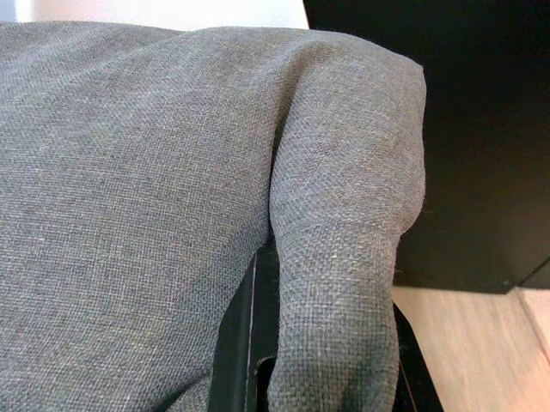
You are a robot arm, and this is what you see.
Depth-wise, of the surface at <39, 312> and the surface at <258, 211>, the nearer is the surface at <39, 312>.
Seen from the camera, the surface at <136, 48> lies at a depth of 140mm.
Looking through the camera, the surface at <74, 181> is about 92mm away.
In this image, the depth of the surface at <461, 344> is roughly 695mm.
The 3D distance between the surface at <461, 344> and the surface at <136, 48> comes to 785mm.
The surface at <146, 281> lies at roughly 84mm from the camera.
